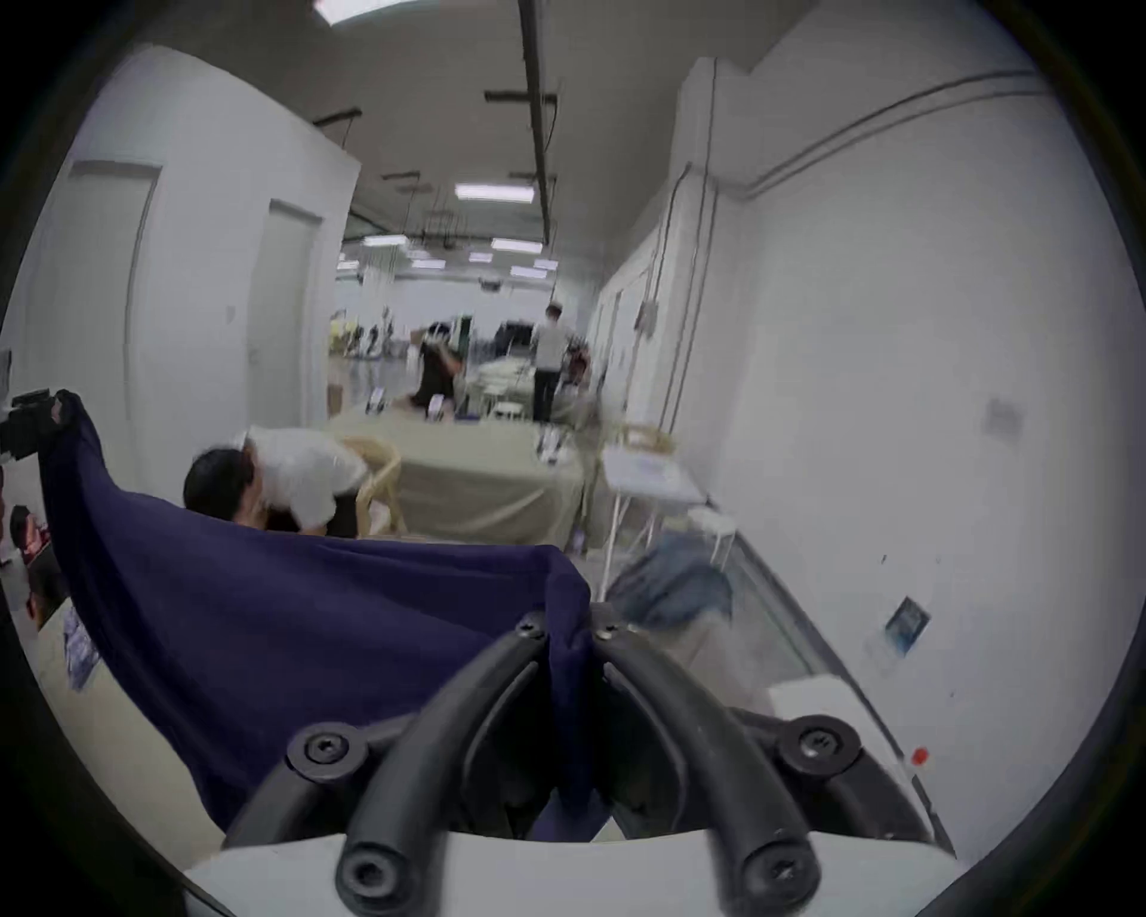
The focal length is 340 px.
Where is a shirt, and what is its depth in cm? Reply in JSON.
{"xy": [551, 335], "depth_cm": 454.7}
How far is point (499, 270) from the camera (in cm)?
621.1
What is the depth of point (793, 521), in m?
1.856
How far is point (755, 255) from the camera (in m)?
2.408
